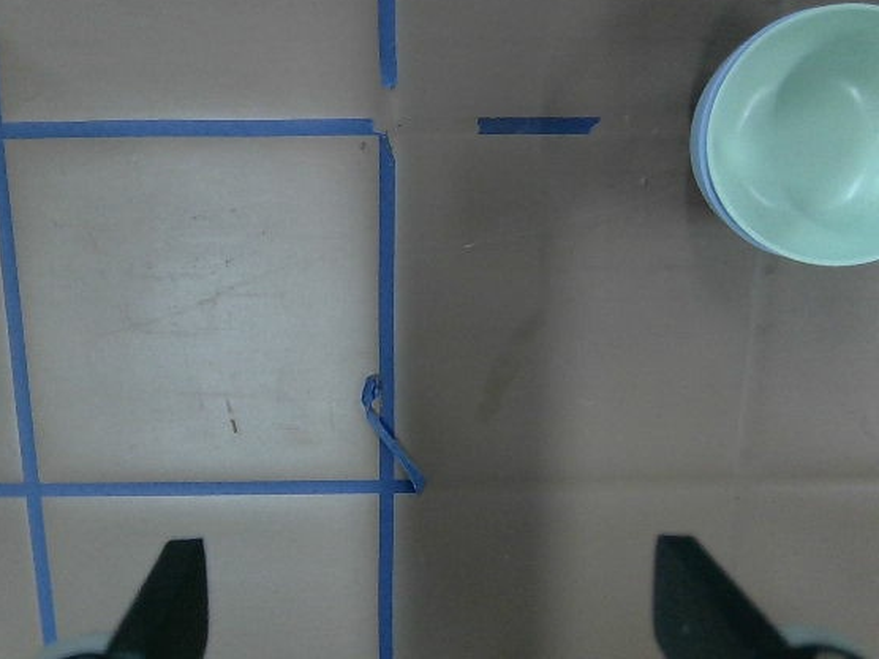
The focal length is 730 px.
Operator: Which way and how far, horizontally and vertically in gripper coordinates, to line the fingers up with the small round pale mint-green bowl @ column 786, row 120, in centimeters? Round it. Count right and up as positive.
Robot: [23, 12]
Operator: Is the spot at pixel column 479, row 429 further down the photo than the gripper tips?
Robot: no
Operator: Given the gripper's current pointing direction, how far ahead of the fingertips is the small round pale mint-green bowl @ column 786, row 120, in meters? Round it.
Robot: 0.29
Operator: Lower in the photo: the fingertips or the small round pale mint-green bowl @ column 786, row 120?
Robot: the fingertips
